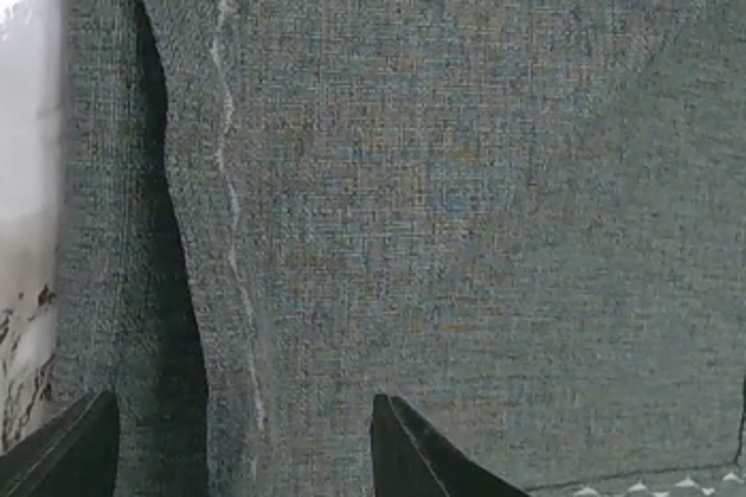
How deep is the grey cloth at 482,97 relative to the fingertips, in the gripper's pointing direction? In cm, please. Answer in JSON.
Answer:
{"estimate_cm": 10.4}
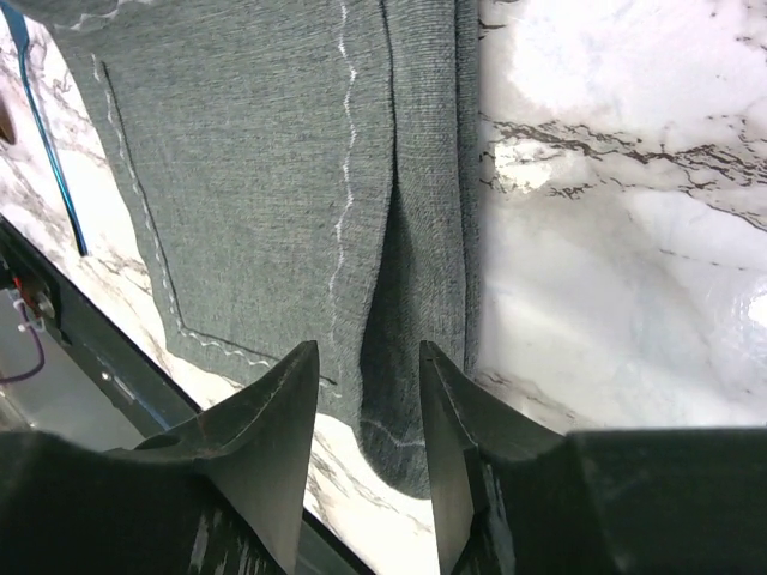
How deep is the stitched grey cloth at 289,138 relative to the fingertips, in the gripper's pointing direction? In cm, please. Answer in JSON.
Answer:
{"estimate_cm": 9.8}
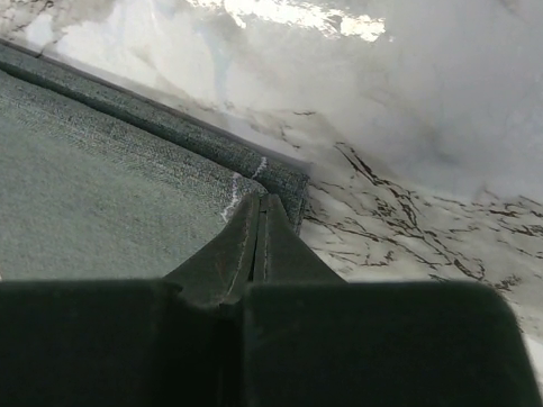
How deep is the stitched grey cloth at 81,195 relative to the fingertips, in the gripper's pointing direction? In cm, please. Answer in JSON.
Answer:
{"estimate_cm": 6.0}
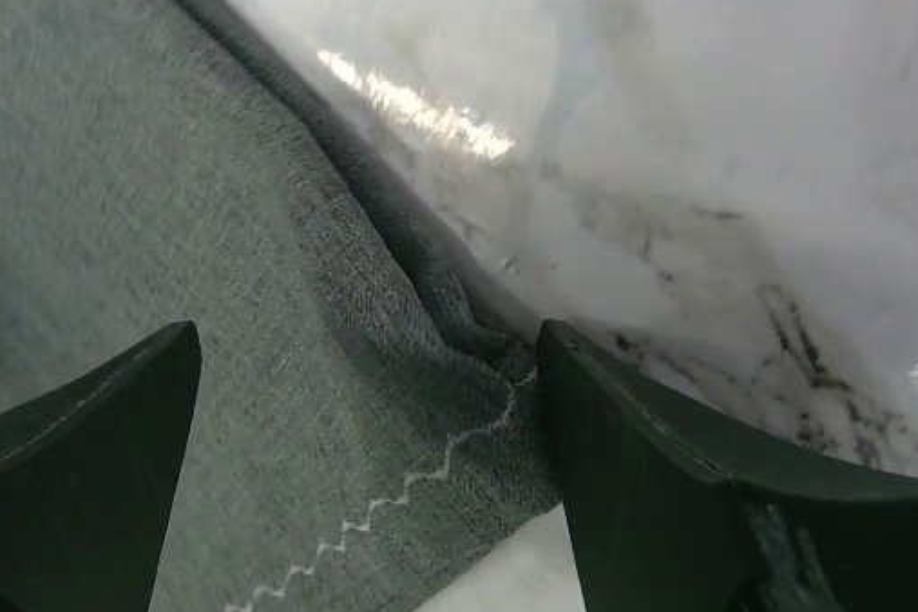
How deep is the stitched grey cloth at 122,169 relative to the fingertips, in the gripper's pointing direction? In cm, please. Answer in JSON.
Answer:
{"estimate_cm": 7.2}
